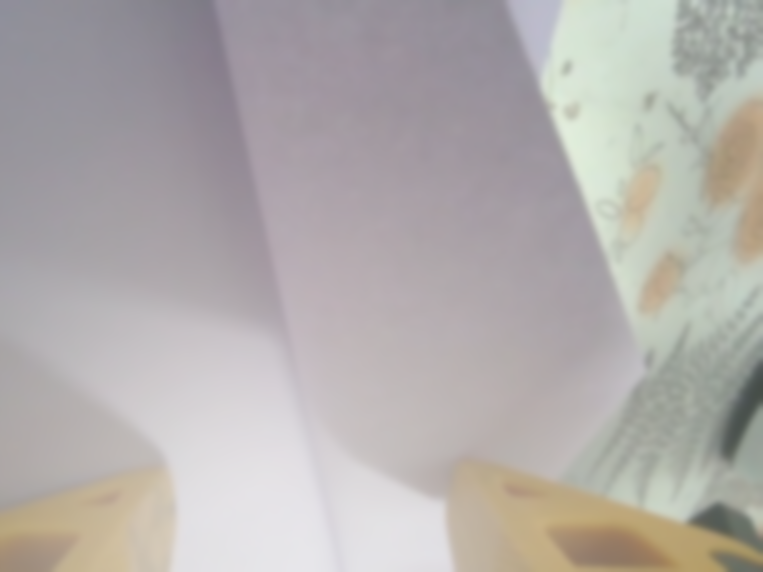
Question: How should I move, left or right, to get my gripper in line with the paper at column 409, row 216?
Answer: right

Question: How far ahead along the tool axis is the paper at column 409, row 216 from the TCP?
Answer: 0.005 m

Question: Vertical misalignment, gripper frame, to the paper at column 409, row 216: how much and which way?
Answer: 0.045 m up

